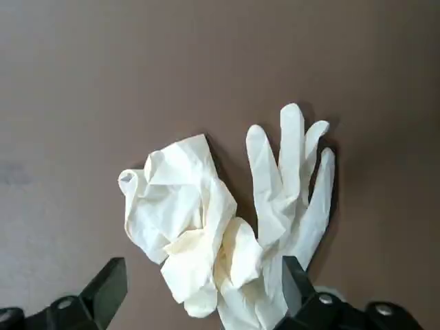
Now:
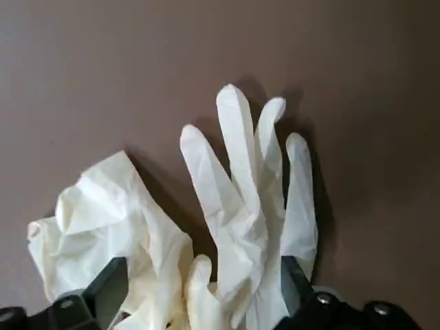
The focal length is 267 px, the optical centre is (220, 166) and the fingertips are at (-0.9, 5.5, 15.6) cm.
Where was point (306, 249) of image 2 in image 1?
[318, 230]
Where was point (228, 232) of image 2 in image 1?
[271, 206]
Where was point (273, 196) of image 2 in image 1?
[302, 189]
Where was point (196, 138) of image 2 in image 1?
[260, 135]
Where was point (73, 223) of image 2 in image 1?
[155, 177]
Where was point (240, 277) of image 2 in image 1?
[276, 237]
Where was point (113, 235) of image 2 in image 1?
[183, 192]
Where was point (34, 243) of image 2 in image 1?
[129, 185]
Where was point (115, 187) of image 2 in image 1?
[196, 158]
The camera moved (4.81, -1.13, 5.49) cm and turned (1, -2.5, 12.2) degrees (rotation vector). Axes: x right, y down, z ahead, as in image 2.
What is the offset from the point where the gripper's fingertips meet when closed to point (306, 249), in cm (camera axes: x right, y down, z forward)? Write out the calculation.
Same point in image 1: (318, 230)
Lens distortion: small
Corrected for the turn = (318, 230) rotated by (-1, 2.5, -12.2) degrees = (344, 212)
Parallax in x = 344 - 306 = 38 px
Pixels from centre = 344 - 220 = 124 px
Depth = (focal length * move right - pixels from centre * move ahead) / parallax = (267 * 4.81 - 124 * 5.49) / 38 = (1284.27 - 680.76) / 38 = 603.51 / 38 = 15.9 cm
Right of the camera = (x - centre x) * depth / focal length = (306 - 220) * 15.9 / 267 = 5.1 cm
Down from the camera = (y - centre y) * depth / focal length = (249 - 166) * 15.9 / 267 = 4.9 cm
From the fingertips = (right, down, depth) - fingertips = (5.1, 4.9, 15.9) - (-0.9, 5.5, 15.6) = (6.0, -0.6, 0.3) cm
Between the fingers? no
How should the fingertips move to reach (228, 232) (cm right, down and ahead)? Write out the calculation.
Same point in image 1: (271, 206)
Lens distortion: small
Corrected for the turn = (271, 206) rotated by (-1, 2.5, -12.2) degrees = (291, 198)
Parallax in x = 291 - 228 = 63 px
Pixels from centre = 291 - 220 = 71 px
Depth = (focal length * move right - pixels from centre * move ahead) / parallax = (267 * 4.81 - 71 * 5.49) / 63 = (1284.27 - 389.79) / 63 = 894.48 / 63 = 14.2 cm
Right of the camera = (x - centre x) * depth / focal length = (228 - 220) * 14.2 / 267 = 0.4 cm
Down from the camera = (y - centre y) * depth / focal length = (232 - 166) * 14.2 / 267 = 3.5 cm
From the fingertips = (right, down, depth) - fingertips = (0.4, 3.5, 14.2) - (-0.9, 5.5, 15.6) = (1.3, -2.0, -1.4) cm
Between the fingers? no
